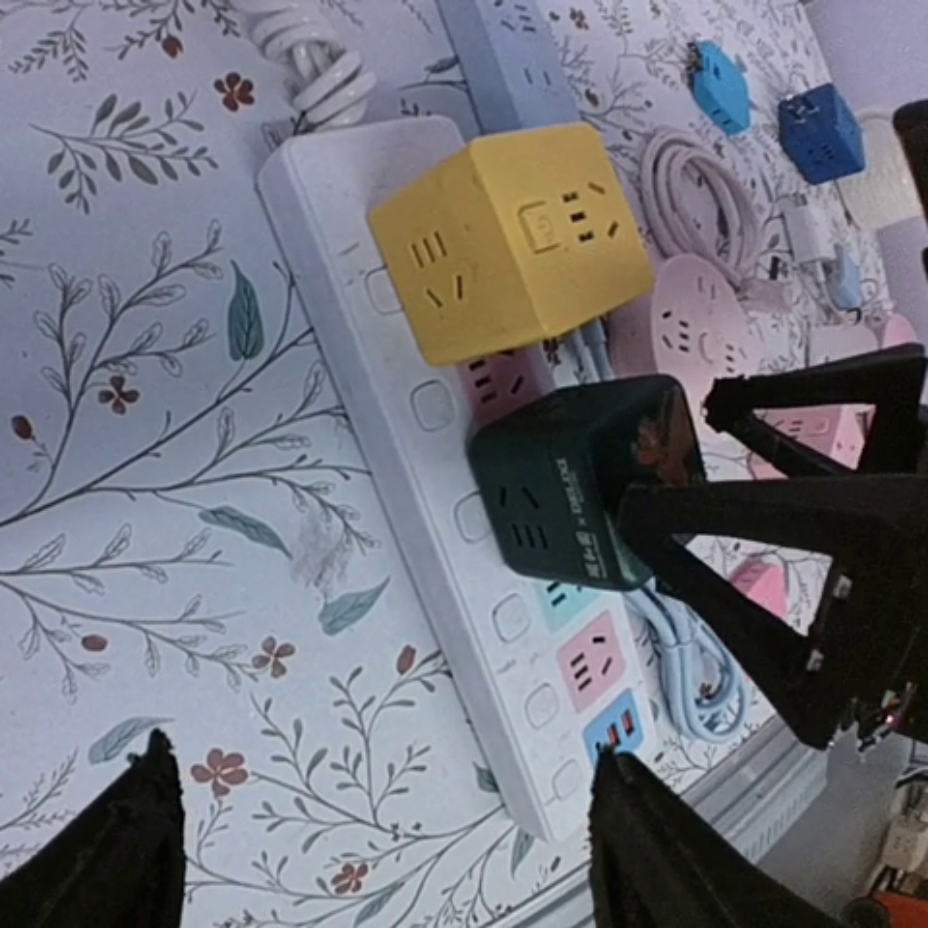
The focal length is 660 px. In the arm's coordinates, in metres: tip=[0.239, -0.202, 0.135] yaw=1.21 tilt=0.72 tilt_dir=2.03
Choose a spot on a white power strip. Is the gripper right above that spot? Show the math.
White power strip: at (542, 662)
Going straight down, the gripper lands at: (185, 633)
Error right in the image ≈ 0.127 m
Error up in the image ≈ -0.020 m
Image right, in the arm's axes = (cos(yaw), sin(yaw)) = (cos(1.21), sin(1.21)) = (0.353, 0.936)
Image up, in the arm's axes = (-sin(yaw), cos(yaw)) = (-0.936, 0.353)
Move = error right × image right + error up × image up = 0.127 × (0.353, 0.936) + (-0.020) × (-0.936, 0.353) = (0.064, 0.112) m
Goal = tip + move = (0.239, -0.202) + (0.064, 0.112) = (0.303, -0.090) m
Length of the move = √(0.064² + 0.112²) = 0.129 m
Lined up (within 0.02 m)? 0.129 ≥ 0.02, so no
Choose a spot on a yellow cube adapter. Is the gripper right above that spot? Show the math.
Yellow cube adapter: at (513, 246)
Going straight down, the gripper lands at: (185, 633)
Error right in the image ≈ 0.063 m
Error up in the image ≈ 0.110 m
Image right, in the arm's axes = (cos(yaw), sin(yaw)) = (cos(1.21), sin(1.21)) = (0.353, 0.936)
Image up, in the arm's axes = (-sin(yaw), cos(yaw)) = (-0.936, 0.353)
Move = error right × image right + error up × image up = 0.063 × (0.353, 0.936) + 0.110 × (-0.936, 0.353) = (-0.081, 0.098) m
Goal = tip + move = (0.239, -0.202) + (-0.081, 0.098) = (0.158, -0.104) m
Length of the move = √((-0.081)² + 0.098²) = 0.127 m
Lined up (within 0.02 m)? 0.127 ≥ 0.02, so no
